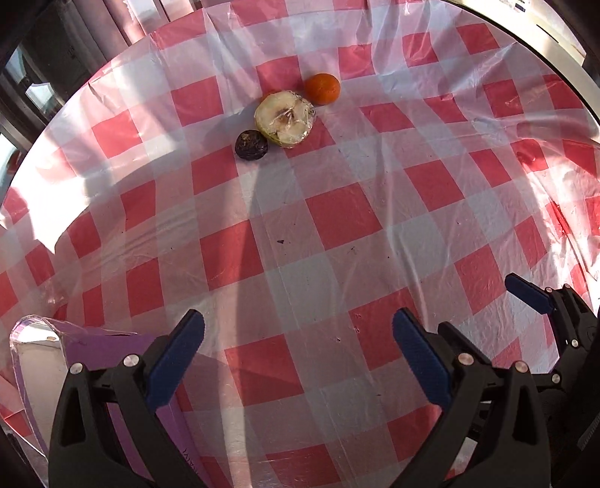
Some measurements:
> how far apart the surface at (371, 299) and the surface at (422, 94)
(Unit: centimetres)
Straight line: 31.1 cm.
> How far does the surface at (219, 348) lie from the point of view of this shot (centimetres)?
It's 18.7 cm away.
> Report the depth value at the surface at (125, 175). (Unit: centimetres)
Maybe 23.7 cm.
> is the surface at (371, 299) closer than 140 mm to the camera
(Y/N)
N
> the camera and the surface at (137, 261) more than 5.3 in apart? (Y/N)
Y
